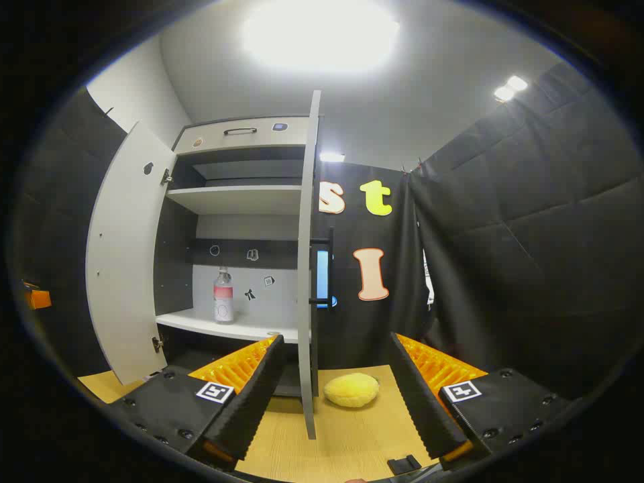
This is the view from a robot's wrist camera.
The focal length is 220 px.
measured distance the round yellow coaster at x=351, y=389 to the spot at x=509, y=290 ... 26 inches
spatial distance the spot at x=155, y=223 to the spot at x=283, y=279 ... 20 inches
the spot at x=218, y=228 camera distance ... 30 inches
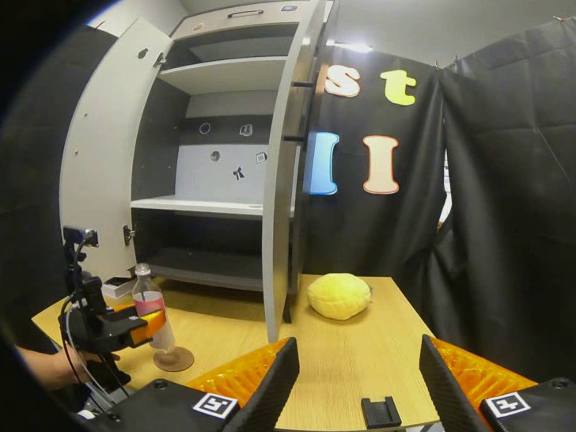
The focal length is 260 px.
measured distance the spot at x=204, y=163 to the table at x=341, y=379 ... 32 inches
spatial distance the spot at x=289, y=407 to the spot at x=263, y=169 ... 29 inches
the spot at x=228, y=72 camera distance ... 24 inches
